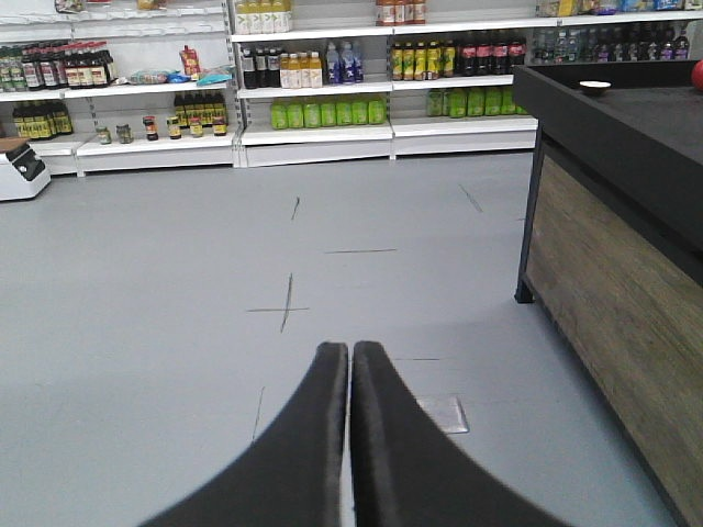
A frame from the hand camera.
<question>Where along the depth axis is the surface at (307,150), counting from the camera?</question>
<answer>Approximately 326.5 cm.</answer>
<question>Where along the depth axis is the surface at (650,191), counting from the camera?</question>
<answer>Approximately 92.0 cm.</answer>
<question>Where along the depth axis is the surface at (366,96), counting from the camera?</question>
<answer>Approximately 332.3 cm.</answer>
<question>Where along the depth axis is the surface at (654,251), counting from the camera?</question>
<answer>Approximately 103.5 cm.</answer>
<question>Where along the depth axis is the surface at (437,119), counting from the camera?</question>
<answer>Approximately 348.5 cm.</answer>
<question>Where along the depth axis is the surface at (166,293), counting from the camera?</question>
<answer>Approximately 200.2 cm.</answer>
